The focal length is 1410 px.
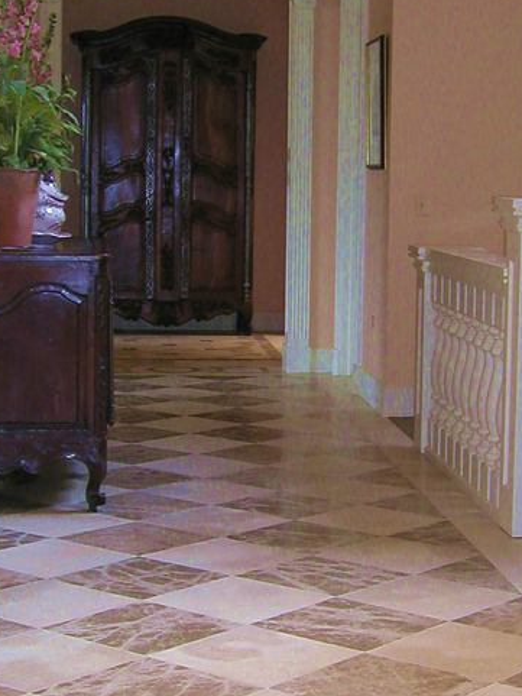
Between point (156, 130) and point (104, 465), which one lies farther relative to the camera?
point (156, 130)

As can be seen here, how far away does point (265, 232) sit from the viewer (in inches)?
437

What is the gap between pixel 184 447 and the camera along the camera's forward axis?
6.23 meters

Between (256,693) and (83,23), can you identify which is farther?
(83,23)

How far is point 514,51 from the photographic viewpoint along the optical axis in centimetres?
697

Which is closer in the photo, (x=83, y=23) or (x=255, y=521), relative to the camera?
(x=255, y=521)

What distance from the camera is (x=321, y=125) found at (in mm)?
8496

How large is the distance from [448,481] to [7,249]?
1892 millimetres

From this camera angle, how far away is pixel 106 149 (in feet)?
33.7

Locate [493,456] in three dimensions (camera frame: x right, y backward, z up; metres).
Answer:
(0.80, -4.83, -0.37)

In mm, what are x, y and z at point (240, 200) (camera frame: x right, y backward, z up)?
(-146, -10383, 1087)

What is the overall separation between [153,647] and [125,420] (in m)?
3.50

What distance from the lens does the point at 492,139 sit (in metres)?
6.99

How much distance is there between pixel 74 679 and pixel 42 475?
2.50 m

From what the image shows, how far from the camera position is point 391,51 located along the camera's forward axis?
6.97 meters

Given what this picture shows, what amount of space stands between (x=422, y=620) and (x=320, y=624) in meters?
0.27

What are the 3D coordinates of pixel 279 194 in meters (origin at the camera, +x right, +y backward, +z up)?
(0.15, -11.09, 1.21)

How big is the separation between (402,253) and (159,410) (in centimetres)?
148

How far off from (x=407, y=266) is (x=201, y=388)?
1.62 meters

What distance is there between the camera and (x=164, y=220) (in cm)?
1032

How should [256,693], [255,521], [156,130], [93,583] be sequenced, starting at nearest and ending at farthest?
[256,693]
[93,583]
[255,521]
[156,130]

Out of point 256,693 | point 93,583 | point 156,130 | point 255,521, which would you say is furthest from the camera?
point 156,130

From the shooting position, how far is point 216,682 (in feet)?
10.7
